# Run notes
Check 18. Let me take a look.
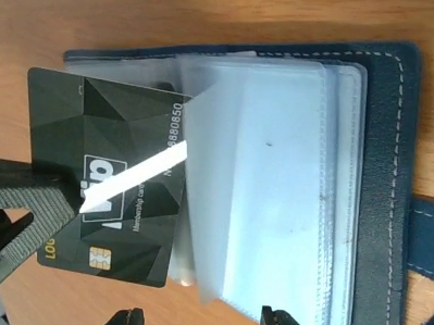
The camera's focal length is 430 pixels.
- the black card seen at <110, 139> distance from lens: 5.6 inches
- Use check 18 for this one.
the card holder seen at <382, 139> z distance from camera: 4.3 inches
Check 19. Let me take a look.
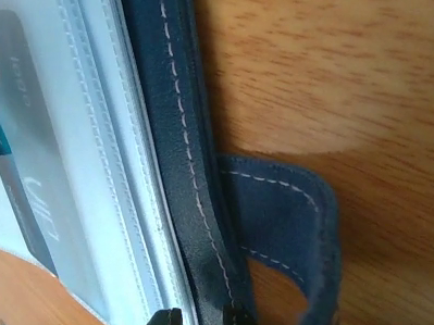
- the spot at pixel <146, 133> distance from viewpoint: 3.1 inches
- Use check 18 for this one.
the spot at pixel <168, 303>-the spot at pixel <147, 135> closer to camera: the spot at pixel <147, 135>
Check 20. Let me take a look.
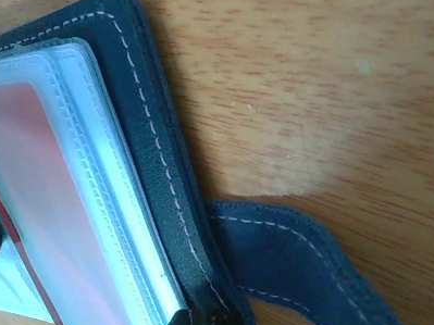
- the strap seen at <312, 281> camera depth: 2.8 inches
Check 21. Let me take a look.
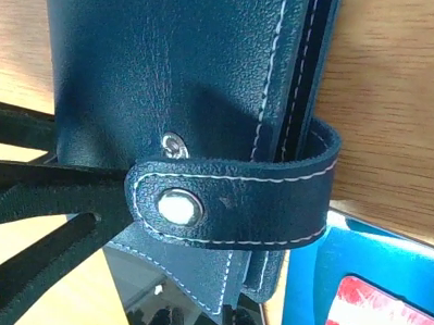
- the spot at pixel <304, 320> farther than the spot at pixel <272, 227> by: 1.5 inches
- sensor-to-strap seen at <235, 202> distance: 3.2 inches
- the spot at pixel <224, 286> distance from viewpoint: 4.5 inches
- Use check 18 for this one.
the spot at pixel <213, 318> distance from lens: 8.0 inches
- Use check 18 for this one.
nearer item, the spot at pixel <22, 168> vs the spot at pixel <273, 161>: the spot at pixel <273, 161>
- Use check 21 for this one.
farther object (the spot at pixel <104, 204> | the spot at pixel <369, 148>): the spot at pixel <104, 204>
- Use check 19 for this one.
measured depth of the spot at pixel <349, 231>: 2.7 inches
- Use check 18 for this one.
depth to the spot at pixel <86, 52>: 8.1 inches
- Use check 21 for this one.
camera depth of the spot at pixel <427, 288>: 3.7 inches
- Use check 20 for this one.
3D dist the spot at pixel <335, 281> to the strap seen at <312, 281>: 0.2 inches
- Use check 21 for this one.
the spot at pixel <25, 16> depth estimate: 6.0 inches
